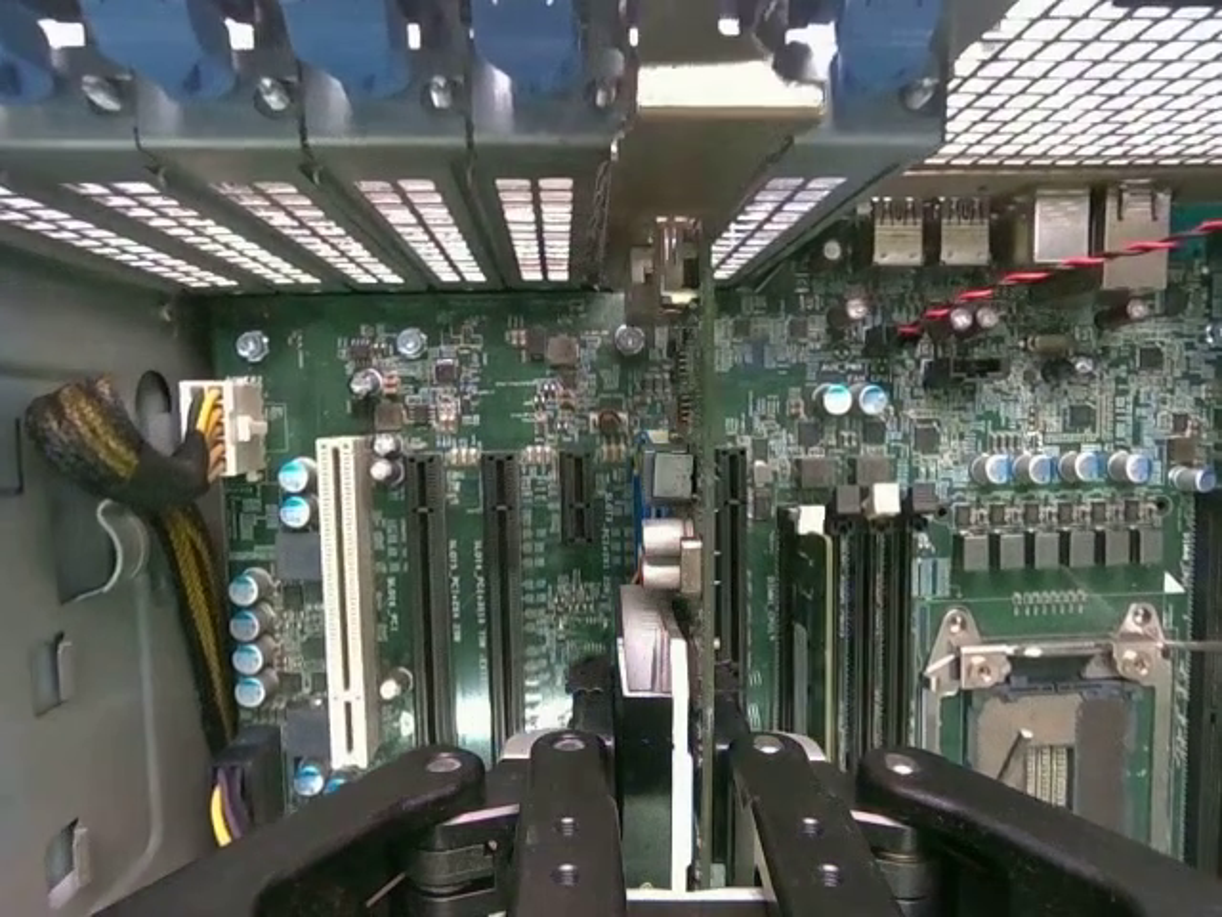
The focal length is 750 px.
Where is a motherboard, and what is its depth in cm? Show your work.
Position in the image: (948, 507)
Edges: (225, 500), (1192, 552)
Apparent span = √((1192 − 225)² + (552 − 500)²) = 968 px
Physical span ≈ 27.4 cm
Depth = focal length × physical span / apparent span = 750 × 27.4 / 968 = 21.2 cm
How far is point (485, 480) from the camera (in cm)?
19.9
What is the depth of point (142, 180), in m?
0.10
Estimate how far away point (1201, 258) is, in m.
0.21
